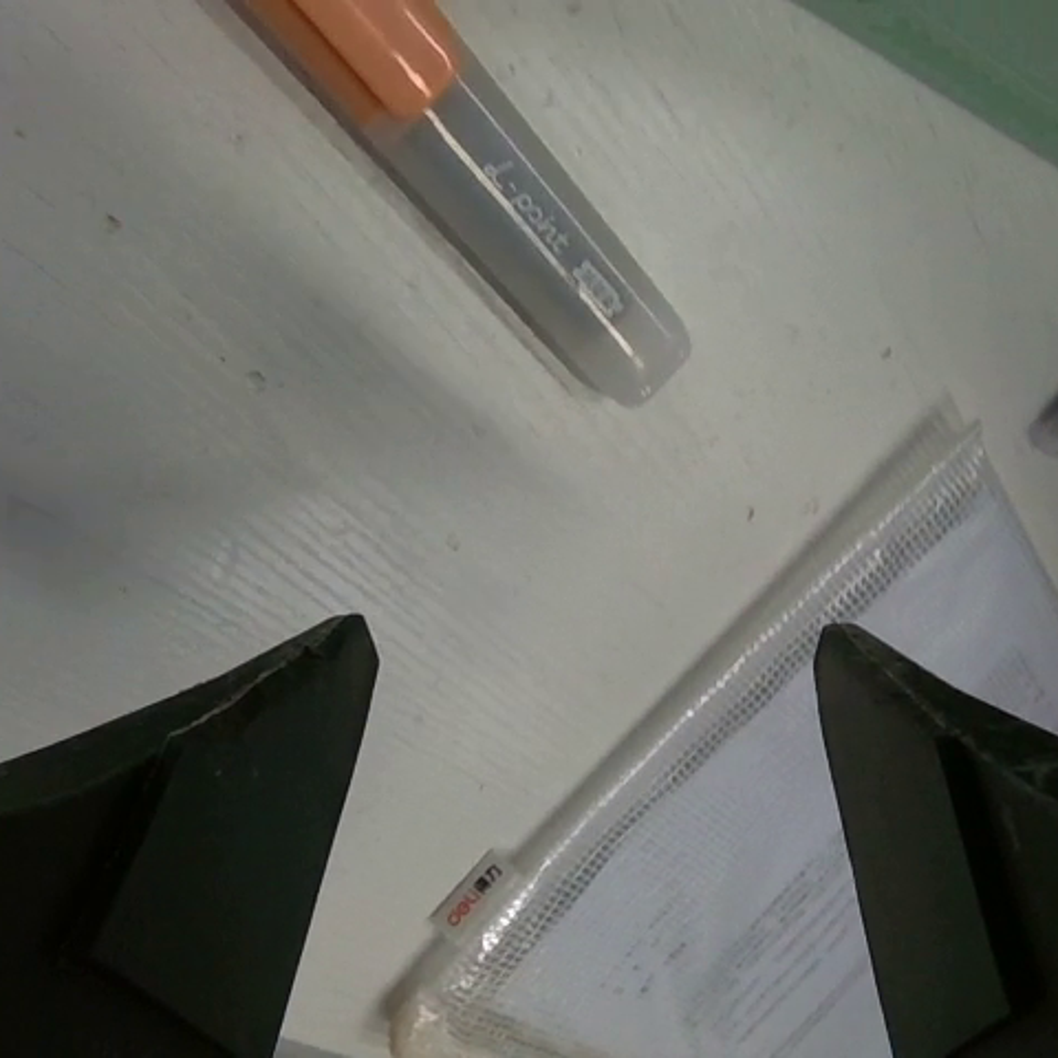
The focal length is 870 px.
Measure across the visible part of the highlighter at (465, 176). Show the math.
Actual span ≈ 2.6 cm
Edge pixels: (426, 213), (525, 122)
Span in the image = sqrt((525 - 426)^2 + (213 - 122)^2) = 134 px
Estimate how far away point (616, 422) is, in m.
0.201
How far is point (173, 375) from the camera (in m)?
0.158
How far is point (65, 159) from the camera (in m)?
0.139
